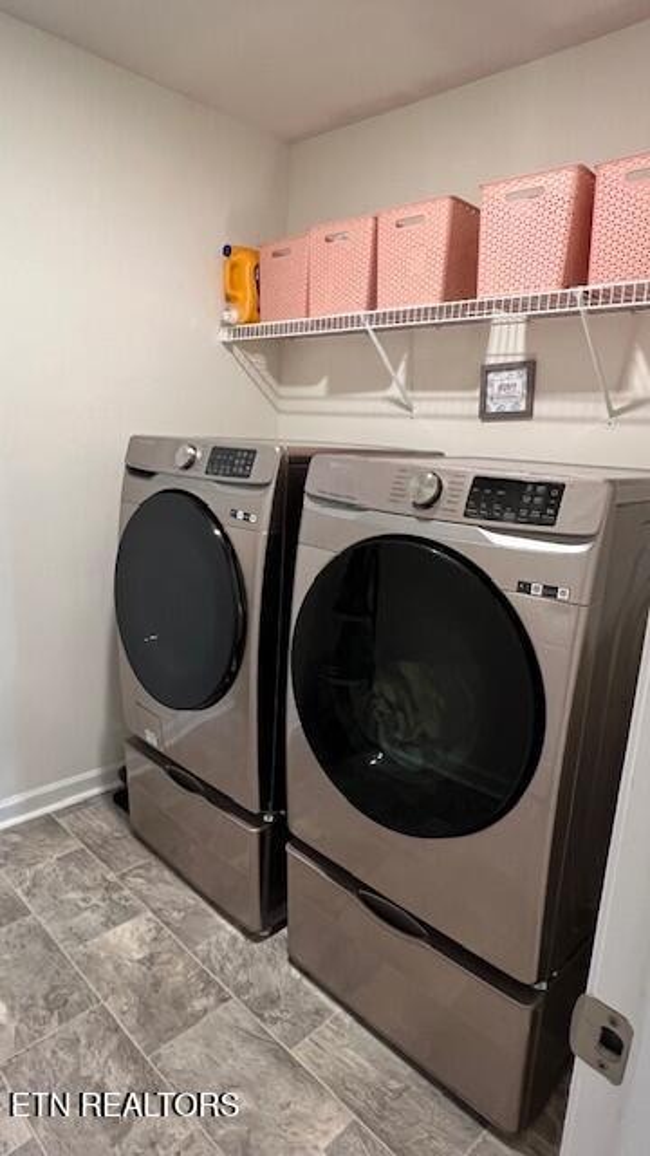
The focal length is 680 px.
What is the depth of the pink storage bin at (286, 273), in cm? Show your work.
Edges: (283, 238), (283, 321)
Physical span ≈ 28.0 cm
Span in the image = 321 − 238 = 83 px
Depth = focal length × physical span ÷ span in the image = 680 × 28.0 ÷ 83 = 229.4 cm
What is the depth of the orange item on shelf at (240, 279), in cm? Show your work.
Edges: (241, 245), (240, 324)
Physical span ≈ 28.2 cm
Span in the image = √((241 − 240)² + (324 − 245)²) = 79 px
Depth = focal length × physical span ÷ span in the image = 680 × 28.2 ÷ 79 = 242.7 cm
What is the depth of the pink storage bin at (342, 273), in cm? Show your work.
Edges: (343, 220), (343, 316)
Physical span ≈ 29.7 cm
Span in the image = 316 − 220 = 96 px
Depth = focal length × physical span ÷ span in the image = 680 × 29.7 ÷ 96 = 210.4 cm
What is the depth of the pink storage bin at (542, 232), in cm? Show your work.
Edges: (539, 173), (539, 294)
Physical span ≈ 29.7 cm
Span in the image = 294 − 173 = 121 px
Depth = focal length × physical span ÷ span in the image = 680 × 29.7 ÷ 121 = 166.9 cm
